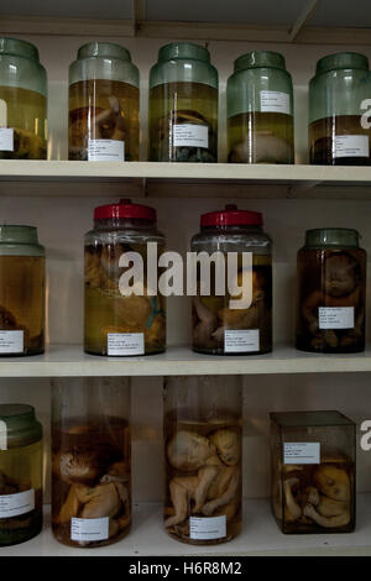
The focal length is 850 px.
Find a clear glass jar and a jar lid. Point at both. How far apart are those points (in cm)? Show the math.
Clear glass jar: pixel (203, 459), depth ≈ 188.4 cm
Jar lid: pixel (231, 218), depth ≈ 188.8 cm
Difference in the image plane ≈ 53.6 cm
Depth difference = 188.8 - 188.4 = 0.4 cm
Distance = √(difference in the image plane² + depth difference²) = √(53.6² + 0.4²) = 53.6 cm
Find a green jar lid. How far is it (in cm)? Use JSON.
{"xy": [332, 237], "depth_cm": 195.1}
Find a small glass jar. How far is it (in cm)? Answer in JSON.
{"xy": [90, 460], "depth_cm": 187.1}
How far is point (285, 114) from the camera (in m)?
1.897
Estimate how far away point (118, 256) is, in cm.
185.5
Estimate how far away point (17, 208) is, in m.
2.120
